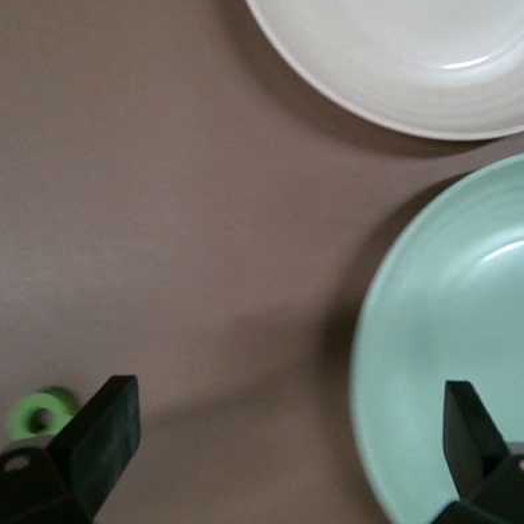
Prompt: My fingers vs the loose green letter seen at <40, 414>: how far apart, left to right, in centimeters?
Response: 11.2 cm to the left, approximately.

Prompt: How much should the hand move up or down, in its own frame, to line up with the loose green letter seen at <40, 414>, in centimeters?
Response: It's 3.2 cm down.

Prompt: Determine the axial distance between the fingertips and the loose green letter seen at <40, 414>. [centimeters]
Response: 5.5 cm ahead.

